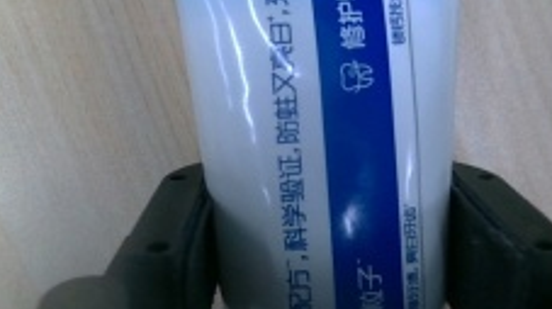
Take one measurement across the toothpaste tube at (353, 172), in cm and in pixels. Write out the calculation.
True span ≈ 3.6 cm
Edge pixels: (203, 172), (451, 172)
Span in the image = 451 - 203 = 248 px
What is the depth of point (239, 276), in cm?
7.7
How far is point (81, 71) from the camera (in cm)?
10.3
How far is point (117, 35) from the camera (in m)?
0.10
